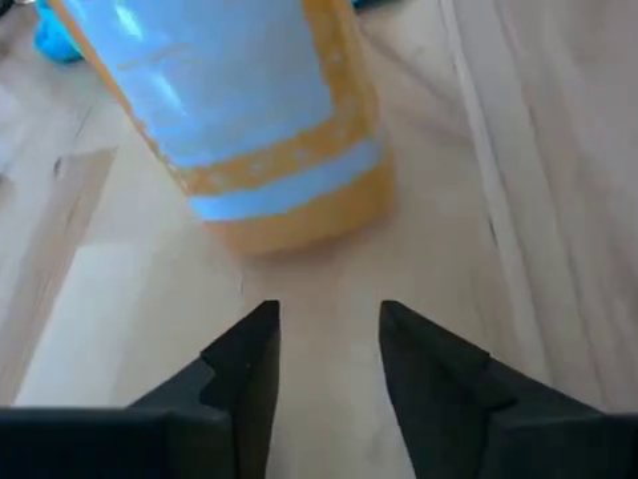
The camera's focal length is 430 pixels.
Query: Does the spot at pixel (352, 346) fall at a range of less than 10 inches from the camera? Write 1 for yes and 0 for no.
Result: 1
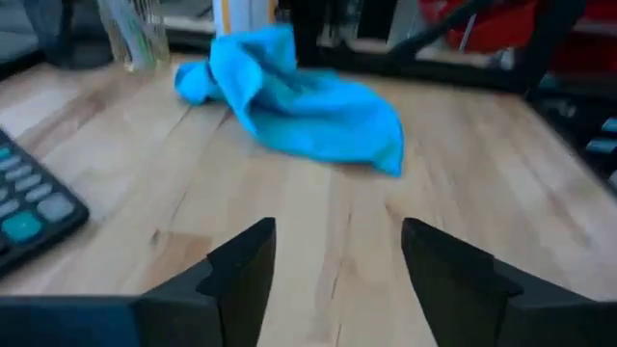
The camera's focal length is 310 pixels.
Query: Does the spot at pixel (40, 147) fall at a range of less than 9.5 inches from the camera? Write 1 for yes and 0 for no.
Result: 0
